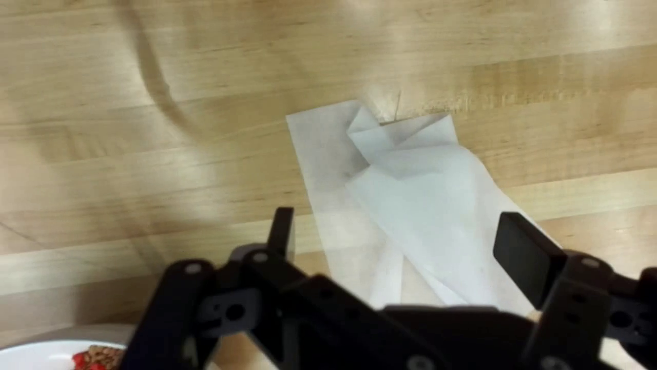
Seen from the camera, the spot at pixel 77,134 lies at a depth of 21.6 centimetres.
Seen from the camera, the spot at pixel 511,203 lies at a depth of 24.9 centimetres.
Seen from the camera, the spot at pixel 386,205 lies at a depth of 23.8 centimetres.
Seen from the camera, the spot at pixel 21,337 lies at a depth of 25.0 centimetres.
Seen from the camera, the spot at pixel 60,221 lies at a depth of 23.0 centimetres.
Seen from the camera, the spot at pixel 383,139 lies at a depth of 23.1 centimetres.
